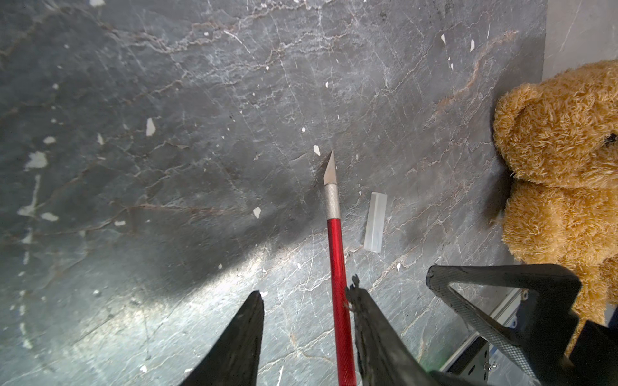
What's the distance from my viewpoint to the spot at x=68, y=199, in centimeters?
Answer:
8.3cm.
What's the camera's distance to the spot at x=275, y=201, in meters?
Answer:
0.124m.
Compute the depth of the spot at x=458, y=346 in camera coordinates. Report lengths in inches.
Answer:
10.3in.
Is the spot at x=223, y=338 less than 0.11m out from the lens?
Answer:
Yes.
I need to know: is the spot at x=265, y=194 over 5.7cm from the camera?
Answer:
Yes.
